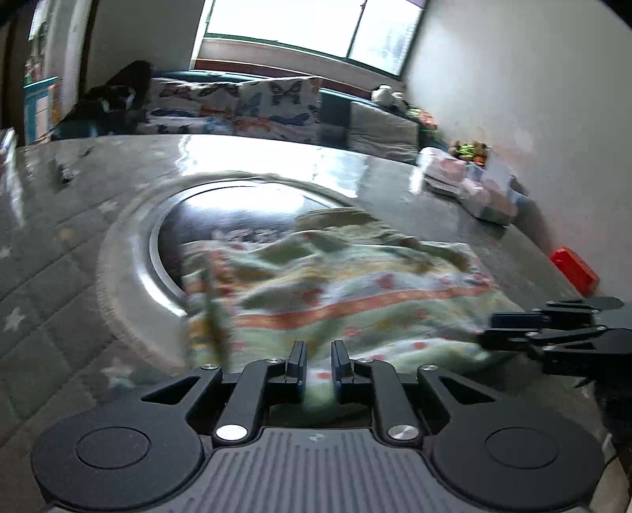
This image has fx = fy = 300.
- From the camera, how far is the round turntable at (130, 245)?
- 22.4 cm
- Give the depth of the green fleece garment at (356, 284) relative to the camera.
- 22.8 cm
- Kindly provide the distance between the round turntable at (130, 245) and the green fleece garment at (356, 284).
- 20.0 cm
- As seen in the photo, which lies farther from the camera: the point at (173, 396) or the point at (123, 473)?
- the point at (173, 396)
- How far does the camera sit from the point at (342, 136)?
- 199.1 cm
